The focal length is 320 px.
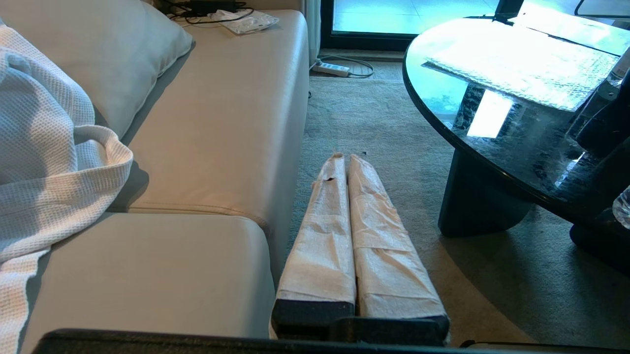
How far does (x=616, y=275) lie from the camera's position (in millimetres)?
833

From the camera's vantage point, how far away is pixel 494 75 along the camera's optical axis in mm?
670

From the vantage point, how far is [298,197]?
3.342ft

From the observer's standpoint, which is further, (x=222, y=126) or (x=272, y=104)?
(x=272, y=104)

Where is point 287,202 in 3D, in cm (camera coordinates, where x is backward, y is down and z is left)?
(-54.8, 3.1, 4.7)

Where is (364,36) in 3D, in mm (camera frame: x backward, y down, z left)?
(-1795, -840, -286)

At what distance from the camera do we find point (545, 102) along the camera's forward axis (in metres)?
0.593

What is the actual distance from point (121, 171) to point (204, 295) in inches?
8.32

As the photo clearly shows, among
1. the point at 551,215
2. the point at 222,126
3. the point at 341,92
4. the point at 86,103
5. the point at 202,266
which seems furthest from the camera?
the point at 341,92

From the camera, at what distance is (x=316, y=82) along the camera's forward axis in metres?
1.573

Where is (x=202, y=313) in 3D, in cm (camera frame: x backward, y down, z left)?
(-32.0, 13.0, 11.2)

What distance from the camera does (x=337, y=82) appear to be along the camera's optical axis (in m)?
1.577

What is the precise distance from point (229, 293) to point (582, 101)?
2.324 feet

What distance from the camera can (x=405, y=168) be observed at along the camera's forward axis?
111.9 cm

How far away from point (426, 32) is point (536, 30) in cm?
31.2

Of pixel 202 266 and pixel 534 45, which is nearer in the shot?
pixel 202 266

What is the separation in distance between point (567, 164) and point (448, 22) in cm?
60.0

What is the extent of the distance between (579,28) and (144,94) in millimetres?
1119

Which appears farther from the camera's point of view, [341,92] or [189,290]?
[341,92]

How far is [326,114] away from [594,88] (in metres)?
0.904

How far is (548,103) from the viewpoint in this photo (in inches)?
23.25

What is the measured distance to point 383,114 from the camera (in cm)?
136.3

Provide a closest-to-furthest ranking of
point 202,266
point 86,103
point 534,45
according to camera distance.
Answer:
point 202,266 → point 86,103 → point 534,45
